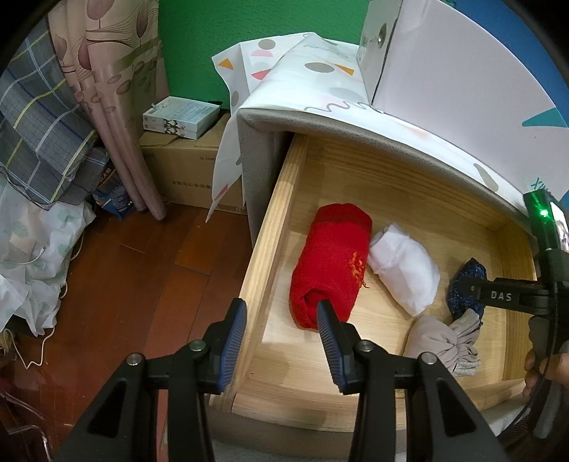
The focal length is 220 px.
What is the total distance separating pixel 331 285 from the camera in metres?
0.16

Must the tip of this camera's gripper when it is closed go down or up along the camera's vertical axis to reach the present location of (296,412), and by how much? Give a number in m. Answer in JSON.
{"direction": "down", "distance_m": 0.064}

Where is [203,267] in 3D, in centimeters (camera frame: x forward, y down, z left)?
(54.2, 5.9, 20.1)

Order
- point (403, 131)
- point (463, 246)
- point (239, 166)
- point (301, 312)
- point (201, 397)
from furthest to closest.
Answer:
point (463, 246), point (239, 166), point (301, 312), point (403, 131), point (201, 397)

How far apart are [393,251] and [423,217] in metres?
0.12

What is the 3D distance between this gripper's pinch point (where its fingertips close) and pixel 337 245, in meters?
0.08

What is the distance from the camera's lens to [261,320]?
0.16 metres

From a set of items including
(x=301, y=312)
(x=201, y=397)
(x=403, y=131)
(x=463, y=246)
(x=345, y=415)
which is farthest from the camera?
(x=463, y=246)

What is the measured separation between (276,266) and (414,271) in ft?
0.44

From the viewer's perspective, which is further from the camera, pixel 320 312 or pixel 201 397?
pixel 320 312

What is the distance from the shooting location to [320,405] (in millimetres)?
117

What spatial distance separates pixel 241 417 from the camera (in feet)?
0.32

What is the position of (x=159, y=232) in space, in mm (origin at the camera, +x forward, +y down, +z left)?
(577, -36, 360)

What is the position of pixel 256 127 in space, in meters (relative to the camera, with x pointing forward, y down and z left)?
(0.136, -0.081, 0.017)

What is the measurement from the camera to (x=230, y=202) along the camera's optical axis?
57.6 centimetres

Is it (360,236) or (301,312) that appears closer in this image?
(301,312)

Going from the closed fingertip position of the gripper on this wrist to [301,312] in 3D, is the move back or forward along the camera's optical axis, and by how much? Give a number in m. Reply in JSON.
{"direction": "forward", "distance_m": 0.035}

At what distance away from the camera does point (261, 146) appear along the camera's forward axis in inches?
6.26

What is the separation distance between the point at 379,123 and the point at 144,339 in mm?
621

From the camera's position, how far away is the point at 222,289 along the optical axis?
52.1 cm

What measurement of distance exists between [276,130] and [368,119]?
6.4 cm

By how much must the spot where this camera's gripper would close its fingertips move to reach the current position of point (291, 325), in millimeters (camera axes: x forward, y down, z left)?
(64, 41, -10)

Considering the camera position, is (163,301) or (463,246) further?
(163,301)

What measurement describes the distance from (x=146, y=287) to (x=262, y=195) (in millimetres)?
482

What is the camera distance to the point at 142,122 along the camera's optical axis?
1.371 feet

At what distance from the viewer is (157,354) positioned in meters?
0.43

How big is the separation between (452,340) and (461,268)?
0.12 meters
